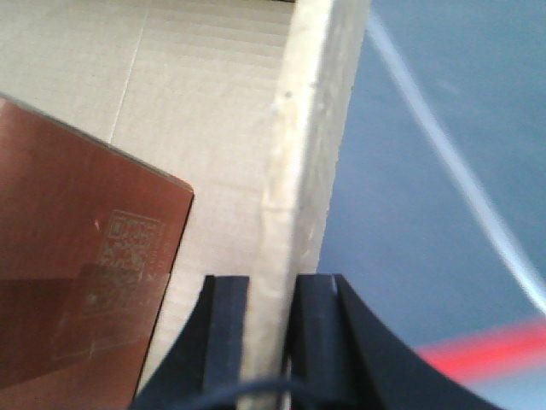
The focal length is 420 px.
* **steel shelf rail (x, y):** not in view
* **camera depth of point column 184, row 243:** 235 millimetres
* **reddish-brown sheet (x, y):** column 77, row 256
